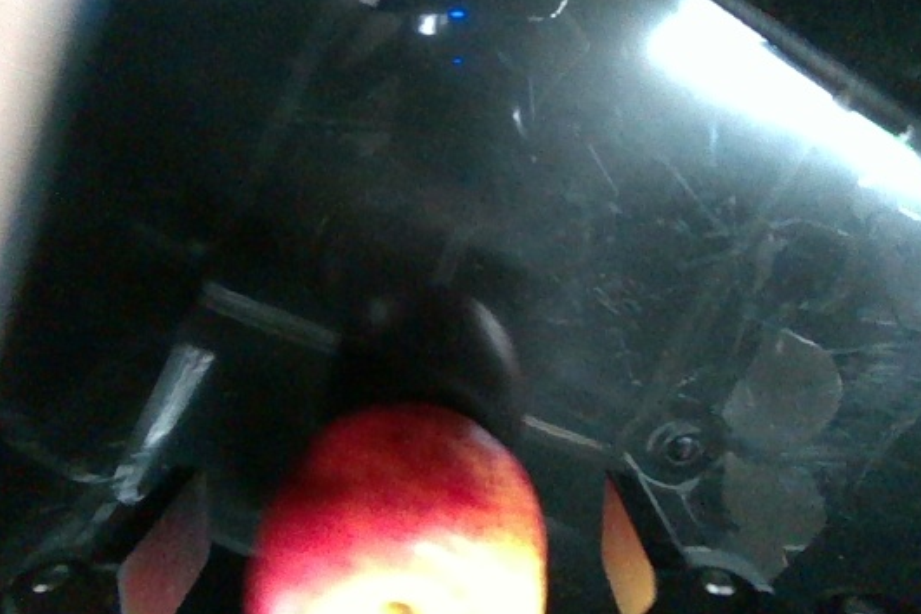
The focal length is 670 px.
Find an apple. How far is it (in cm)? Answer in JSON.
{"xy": [401, 545], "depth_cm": 13.4}
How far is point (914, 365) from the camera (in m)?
0.190
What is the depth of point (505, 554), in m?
0.139
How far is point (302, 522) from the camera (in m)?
0.140
